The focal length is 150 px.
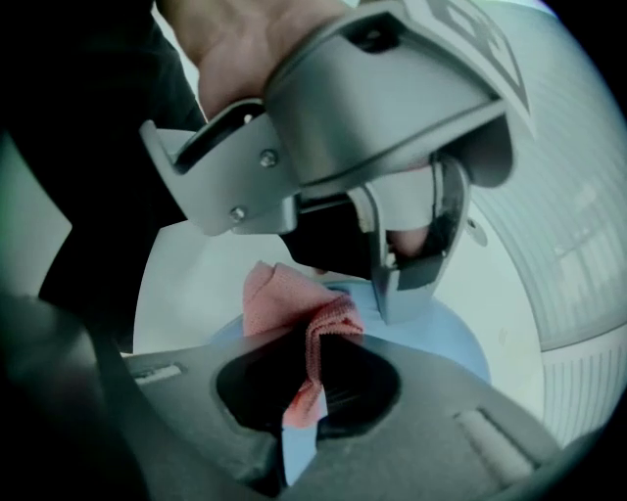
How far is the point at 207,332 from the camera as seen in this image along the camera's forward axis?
0.106 metres

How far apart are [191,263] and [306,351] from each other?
5.81 inches

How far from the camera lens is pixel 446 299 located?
0.128 meters

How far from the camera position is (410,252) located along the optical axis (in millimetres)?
85

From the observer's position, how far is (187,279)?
0.402ft

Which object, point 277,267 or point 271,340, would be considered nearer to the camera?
point 271,340

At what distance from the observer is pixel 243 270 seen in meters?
0.131

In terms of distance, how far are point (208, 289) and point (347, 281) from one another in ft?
0.437

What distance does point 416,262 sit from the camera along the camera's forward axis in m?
0.084

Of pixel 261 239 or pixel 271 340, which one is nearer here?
pixel 271 340

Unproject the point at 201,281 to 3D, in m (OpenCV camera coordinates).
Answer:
(-0.113, 0.030, 0.123)

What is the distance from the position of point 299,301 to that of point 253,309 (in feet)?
0.110

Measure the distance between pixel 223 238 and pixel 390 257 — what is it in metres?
0.160

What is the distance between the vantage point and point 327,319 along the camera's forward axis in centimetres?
7.5

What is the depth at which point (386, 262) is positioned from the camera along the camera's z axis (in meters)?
0.088

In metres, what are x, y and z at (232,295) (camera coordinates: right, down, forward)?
(-0.075, 0.040, 0.120)

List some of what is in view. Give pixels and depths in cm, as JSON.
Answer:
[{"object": "pink woven cloth", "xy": [294, 307], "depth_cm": 9.2}]

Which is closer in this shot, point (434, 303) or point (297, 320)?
point (297, 320)
